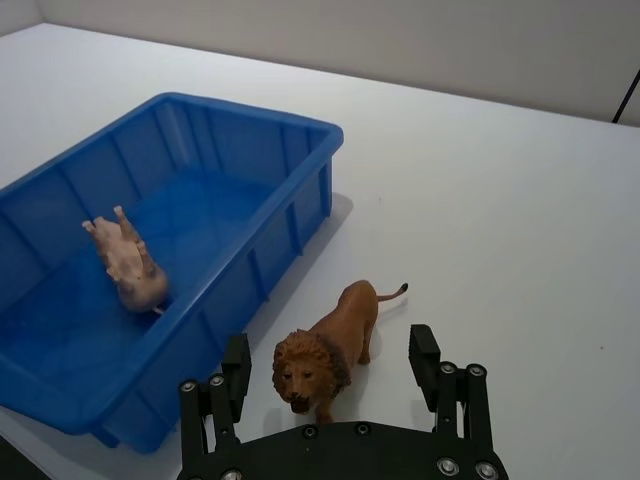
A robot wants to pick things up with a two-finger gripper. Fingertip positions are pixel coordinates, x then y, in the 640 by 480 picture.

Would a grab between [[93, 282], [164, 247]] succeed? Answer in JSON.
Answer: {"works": true}

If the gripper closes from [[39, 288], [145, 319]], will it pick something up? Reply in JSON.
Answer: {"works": false, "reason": "slips"}

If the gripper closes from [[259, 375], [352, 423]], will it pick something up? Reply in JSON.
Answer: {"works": true}

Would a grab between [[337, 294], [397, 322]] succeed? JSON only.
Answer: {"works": true}

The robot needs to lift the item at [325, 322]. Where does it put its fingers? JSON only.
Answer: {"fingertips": [[278, 323], [394, 384]]}

